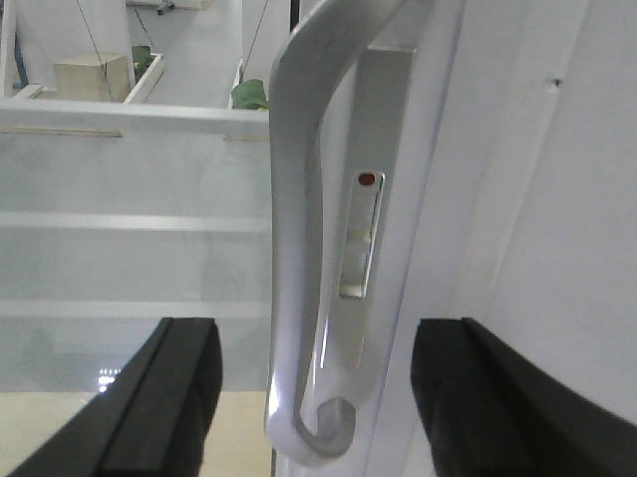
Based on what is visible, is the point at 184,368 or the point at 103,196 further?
the point at 103,196

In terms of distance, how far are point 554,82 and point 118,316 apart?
0.296 m

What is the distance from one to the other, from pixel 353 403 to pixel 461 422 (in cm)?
29.7

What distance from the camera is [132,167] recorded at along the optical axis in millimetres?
284

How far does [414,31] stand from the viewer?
0.743 feet

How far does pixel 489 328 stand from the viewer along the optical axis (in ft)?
1.117

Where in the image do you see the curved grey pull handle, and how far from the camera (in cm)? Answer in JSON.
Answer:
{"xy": [298, 229], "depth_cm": 22.4}

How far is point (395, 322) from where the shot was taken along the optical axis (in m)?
0.328

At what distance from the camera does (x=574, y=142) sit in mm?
265

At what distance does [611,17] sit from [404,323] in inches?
7.98

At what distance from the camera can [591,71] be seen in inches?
9.60

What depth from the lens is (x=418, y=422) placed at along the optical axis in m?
0.386

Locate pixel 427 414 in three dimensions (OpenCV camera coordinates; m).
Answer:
(0.022, 0.036, 0.104)

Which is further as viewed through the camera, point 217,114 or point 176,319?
point 217,114

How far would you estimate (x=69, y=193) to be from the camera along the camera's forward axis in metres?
0.284

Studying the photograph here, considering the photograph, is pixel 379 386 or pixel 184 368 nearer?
pixel 184 368

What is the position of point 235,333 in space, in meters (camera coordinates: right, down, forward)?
(-0.064, 0.073, 0.385)

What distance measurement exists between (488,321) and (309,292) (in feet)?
0.501
